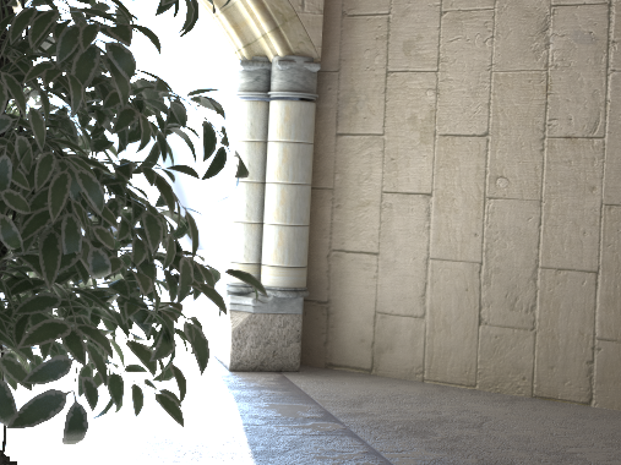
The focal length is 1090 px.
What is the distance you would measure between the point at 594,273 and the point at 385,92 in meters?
1.55

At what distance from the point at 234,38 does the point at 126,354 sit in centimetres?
196

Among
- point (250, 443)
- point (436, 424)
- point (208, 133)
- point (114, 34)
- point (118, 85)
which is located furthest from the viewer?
point (436, 424)

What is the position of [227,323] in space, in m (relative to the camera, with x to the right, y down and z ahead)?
(-0.47, 0.51, 6.12)

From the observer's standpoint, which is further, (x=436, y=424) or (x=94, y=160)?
(x=436, y=424)

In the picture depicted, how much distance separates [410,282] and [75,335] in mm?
4729

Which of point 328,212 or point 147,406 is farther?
point 328,212

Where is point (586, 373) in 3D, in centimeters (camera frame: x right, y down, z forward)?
(139, 72, 552)

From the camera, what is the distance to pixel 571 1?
5.56 m

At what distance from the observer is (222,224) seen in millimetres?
7869

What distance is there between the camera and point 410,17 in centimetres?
602

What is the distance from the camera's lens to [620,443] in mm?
4643

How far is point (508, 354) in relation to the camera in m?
5.73

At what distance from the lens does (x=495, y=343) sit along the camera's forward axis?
5.77m

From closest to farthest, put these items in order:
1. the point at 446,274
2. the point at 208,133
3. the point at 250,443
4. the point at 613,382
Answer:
the point at 208,133, the point at 250,443, the point at 613,382, the point at 446,274

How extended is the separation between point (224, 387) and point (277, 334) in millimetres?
651

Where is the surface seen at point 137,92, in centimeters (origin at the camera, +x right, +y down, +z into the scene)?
(-26, -21, 160)

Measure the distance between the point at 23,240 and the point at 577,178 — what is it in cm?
455

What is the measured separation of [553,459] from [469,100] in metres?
2.24

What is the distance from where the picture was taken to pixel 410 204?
237 inches

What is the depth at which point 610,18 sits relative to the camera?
5458mm

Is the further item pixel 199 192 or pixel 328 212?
pixel 199 192

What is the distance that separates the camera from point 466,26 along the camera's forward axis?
5.86 meters
